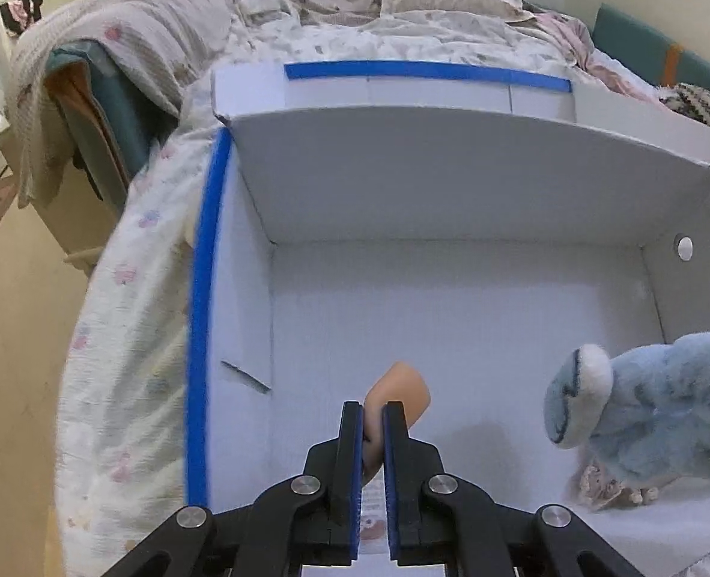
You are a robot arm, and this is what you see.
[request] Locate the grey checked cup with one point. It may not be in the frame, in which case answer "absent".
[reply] absent
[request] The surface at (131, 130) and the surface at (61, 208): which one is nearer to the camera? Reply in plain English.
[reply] The surface at (131, 130) sits closer.
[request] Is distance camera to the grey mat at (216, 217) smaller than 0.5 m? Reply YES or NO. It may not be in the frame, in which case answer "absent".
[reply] absent
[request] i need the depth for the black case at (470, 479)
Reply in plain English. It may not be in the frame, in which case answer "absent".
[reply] absent
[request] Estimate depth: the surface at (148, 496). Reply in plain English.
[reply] Around 0.195 m.
